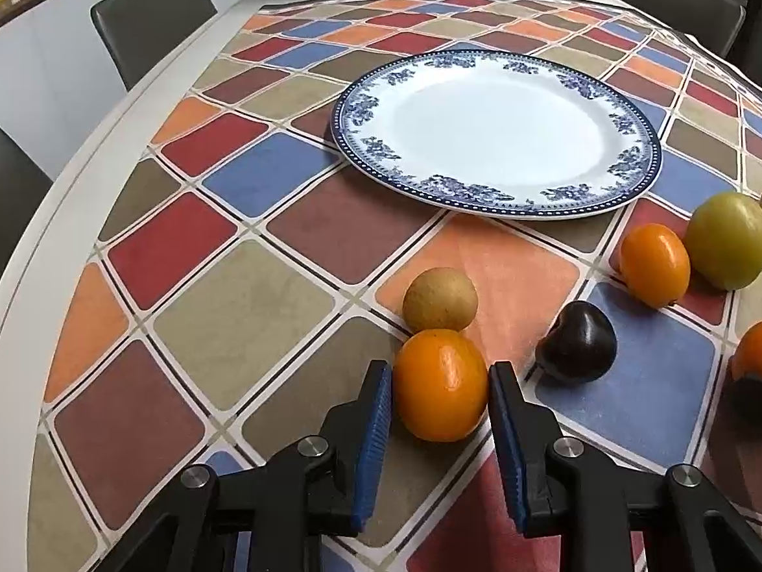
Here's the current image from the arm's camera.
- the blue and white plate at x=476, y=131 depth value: 9.6 inches
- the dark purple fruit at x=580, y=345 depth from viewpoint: 5.0 inches
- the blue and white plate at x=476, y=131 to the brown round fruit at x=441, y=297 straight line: 5.7 inches
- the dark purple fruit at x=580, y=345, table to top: 1.0 inches
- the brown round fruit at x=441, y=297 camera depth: 5.4 inches
